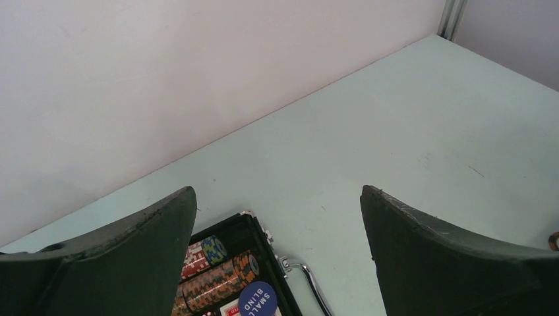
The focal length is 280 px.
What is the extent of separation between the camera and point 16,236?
0.487 meters

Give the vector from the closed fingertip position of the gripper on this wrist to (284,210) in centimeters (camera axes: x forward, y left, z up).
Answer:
(29.1, -0.7, -6.2)

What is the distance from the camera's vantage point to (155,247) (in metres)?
0.101

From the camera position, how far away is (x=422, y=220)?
95 mm

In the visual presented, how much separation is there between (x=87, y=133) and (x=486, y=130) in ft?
2.122

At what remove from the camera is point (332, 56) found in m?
0.568

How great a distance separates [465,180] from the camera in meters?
0.425

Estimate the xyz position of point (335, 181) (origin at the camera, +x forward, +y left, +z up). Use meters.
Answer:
(0.458, -0.089, -0.036)

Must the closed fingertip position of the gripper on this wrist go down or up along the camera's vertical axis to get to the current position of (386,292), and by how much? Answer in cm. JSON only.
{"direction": "down", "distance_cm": 3.7}

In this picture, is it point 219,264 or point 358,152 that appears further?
point 358,152

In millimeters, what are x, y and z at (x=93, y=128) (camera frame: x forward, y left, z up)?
(432, 287, 48)

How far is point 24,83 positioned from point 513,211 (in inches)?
26.18

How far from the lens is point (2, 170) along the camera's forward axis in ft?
1.342

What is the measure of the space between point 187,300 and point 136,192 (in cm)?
24.9

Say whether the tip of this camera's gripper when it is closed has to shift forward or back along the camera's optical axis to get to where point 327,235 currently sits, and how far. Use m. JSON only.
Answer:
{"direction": "forward", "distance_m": 0.256}

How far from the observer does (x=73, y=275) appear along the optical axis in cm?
6.2

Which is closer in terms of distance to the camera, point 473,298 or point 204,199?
point 473,298

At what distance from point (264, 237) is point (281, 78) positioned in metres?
0.309

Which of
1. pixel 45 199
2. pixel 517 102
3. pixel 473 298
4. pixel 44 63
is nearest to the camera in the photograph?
pixel 473 298

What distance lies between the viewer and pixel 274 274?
1.138ft

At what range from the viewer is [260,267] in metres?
0.367

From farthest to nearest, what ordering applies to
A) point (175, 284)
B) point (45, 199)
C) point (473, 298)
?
point (45, 199), point (175, 284), point (473, 298)

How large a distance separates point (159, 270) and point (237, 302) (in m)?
0.274

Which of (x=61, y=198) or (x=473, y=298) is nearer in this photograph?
(x=473, y=298)

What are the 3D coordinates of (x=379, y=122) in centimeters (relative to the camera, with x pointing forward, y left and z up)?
(52.1, -18.1, 6.8)

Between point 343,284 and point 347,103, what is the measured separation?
342mm

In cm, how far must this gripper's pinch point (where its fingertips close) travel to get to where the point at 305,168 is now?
33.6
